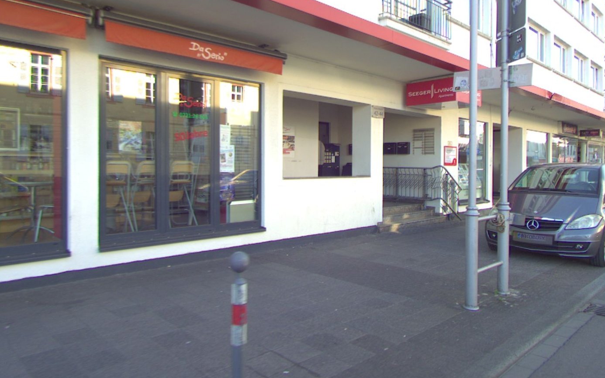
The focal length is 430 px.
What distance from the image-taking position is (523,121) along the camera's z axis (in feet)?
50.2

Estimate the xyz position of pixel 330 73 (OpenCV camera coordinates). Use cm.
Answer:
(53, -214, 825)

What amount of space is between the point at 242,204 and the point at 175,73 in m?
2.22

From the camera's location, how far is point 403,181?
40.0 ft

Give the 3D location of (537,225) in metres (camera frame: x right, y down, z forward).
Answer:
(3.87, 0.57, 7.25)

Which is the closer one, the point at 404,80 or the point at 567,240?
the point at 567,240

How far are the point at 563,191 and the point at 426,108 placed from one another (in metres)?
4.19

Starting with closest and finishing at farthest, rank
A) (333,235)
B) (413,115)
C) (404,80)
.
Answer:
(333,235)
(404,80)
(413,115)

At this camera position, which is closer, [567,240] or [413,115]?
[567,240]

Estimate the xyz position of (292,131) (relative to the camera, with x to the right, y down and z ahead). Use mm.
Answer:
(-231, -1335, 10374)

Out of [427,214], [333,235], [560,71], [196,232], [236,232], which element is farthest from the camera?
[560,71]

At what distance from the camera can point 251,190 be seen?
7.28 metres

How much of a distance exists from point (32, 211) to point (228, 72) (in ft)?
12.2

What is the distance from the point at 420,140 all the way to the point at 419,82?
8.22ft

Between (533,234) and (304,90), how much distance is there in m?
4.43

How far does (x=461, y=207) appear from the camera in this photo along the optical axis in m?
12.2

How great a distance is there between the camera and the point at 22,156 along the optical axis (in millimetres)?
6575

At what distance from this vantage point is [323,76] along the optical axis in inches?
319

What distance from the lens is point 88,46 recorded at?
521 cm

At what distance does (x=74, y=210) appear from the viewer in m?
5.21

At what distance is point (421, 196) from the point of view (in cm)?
1158

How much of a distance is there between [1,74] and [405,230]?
11.4 meters

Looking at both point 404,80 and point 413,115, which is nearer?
point 404,80
